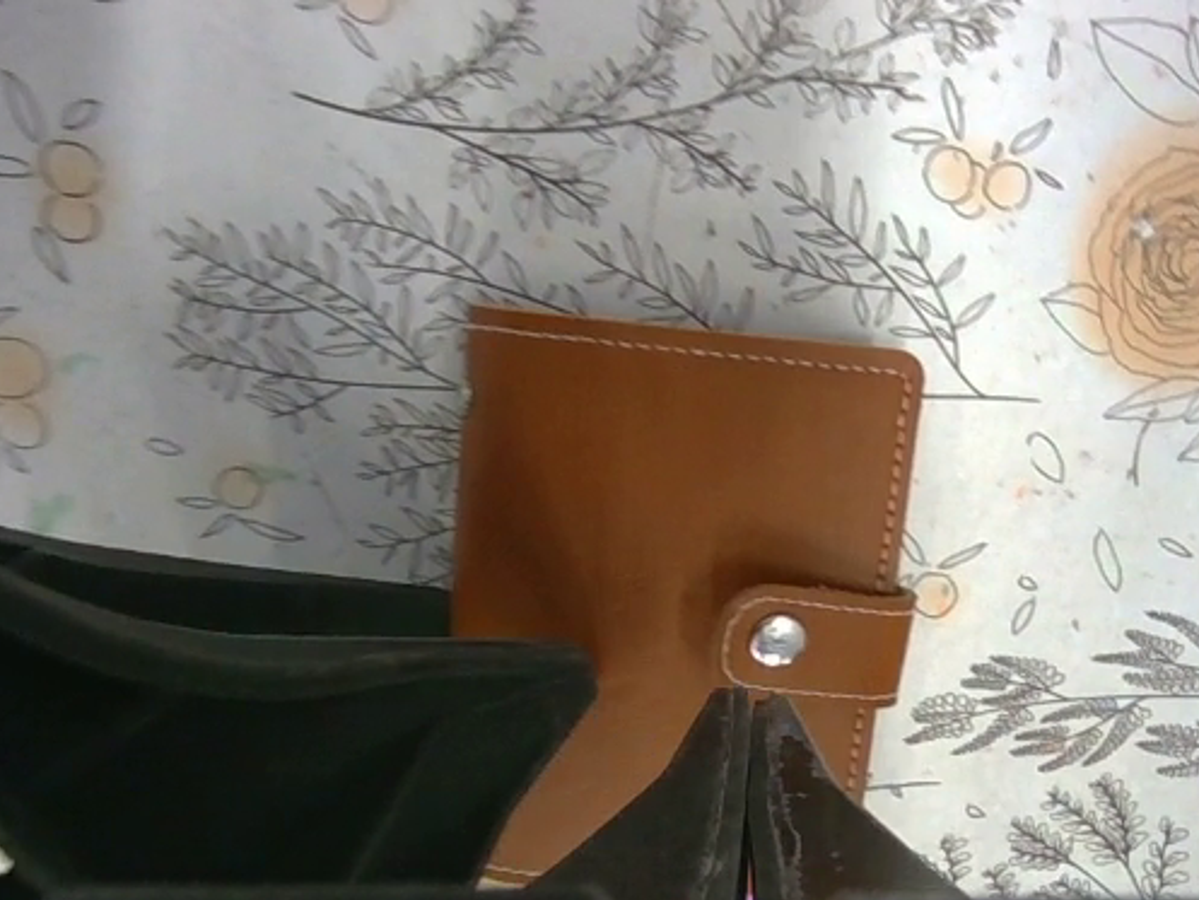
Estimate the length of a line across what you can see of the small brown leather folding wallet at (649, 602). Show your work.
True size ≈ 8.2 cm
Edge pixels: (453, 594), (911, 613)
Apparent size = √((911 − 453)² + (613 − 594)²) = 458 px
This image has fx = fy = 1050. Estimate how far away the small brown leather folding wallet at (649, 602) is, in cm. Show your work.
Depth = focal length × true size ÷ apparent size = 1050 × 8.2 ÷ 458 = 18.8 cm
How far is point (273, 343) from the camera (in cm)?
18.5
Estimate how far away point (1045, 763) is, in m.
0.22
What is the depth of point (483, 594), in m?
0.19
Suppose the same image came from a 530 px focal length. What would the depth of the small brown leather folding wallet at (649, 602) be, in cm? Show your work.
Depth = focal length × true size ÷ apparent size = 530 × 8.2 ÷ 458 = 9.5 cm
